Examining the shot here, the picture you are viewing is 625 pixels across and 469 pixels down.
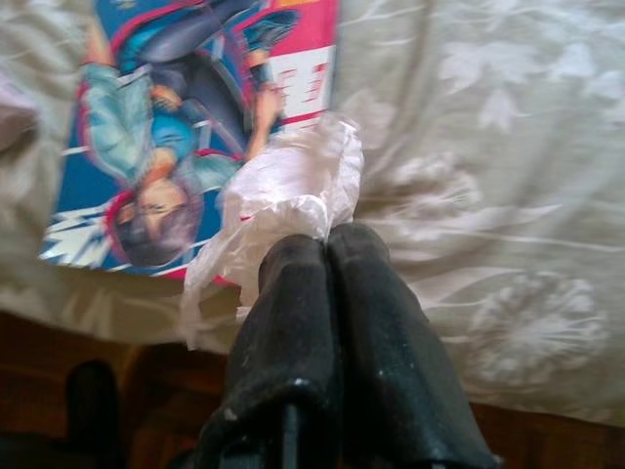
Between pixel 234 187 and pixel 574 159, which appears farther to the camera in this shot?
pixel 574 159

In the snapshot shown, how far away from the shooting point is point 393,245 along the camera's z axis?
250mm

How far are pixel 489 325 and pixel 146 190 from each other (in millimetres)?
237

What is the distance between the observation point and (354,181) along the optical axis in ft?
0.406

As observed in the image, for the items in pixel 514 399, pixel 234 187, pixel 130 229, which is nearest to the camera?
pixel 234 187

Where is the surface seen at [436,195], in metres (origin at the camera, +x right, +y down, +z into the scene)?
(0.082, -0.024, 0.255)

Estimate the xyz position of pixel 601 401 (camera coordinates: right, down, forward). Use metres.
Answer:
(0.210, 0.122, 0.282)

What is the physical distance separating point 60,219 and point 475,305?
0.861 ft

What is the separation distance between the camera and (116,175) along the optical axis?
236 mm

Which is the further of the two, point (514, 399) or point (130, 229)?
point (514, 399)

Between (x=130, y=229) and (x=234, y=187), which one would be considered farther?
(x=130, y=229)

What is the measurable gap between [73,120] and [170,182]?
0.069 m

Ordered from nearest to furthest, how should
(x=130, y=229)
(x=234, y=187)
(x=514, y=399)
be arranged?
(x=234, y=187)
(x=130, y=229)
(x=514, y=399)

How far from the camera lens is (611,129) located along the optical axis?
0.263 m

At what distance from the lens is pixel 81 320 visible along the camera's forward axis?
0.279m

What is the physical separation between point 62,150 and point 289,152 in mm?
180

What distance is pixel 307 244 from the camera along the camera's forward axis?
0.284ft

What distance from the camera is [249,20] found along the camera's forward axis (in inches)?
9.95

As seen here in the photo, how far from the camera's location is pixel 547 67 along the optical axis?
10.52 inches

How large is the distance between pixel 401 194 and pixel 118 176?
0.580ft

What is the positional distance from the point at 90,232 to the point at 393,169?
0.191m

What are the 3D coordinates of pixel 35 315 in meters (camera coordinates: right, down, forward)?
(-0.195, 0.058, 0.275)

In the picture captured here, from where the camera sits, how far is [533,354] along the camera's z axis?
0.267 meters
